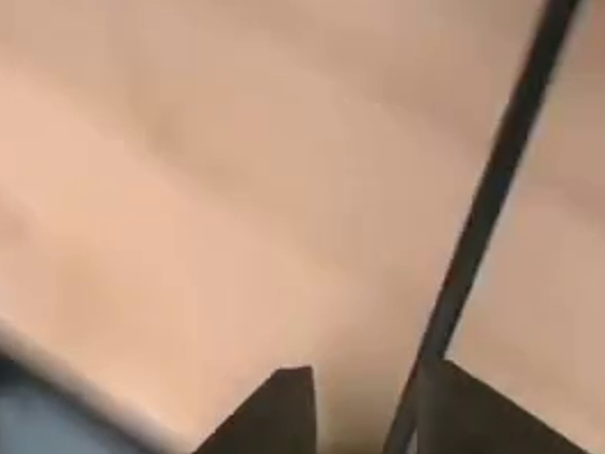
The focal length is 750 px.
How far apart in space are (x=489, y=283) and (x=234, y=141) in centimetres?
7.1

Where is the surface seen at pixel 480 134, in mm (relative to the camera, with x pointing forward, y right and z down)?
(161, 38, -20)

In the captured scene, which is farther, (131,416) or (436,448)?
(131,416)

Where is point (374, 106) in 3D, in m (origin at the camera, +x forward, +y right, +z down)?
(0.168, 0.016, -0.027)

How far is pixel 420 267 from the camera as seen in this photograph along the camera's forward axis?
0.182 m

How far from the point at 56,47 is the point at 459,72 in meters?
0.105

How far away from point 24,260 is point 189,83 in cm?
9.6

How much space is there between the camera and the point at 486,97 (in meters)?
0.156

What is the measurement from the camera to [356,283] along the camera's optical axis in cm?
19.2

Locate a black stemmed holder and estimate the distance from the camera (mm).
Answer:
[503,170], 162 mm

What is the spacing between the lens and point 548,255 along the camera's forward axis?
16.7 cm

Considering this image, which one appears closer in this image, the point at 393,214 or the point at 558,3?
the point at 558,3

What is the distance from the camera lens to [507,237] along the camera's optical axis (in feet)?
0.556

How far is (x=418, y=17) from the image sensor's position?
0.154m

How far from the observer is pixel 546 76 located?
0.492ft

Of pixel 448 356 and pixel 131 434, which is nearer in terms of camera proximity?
pixel 448 356

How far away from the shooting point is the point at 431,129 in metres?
0.164

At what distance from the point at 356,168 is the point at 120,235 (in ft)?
0.260
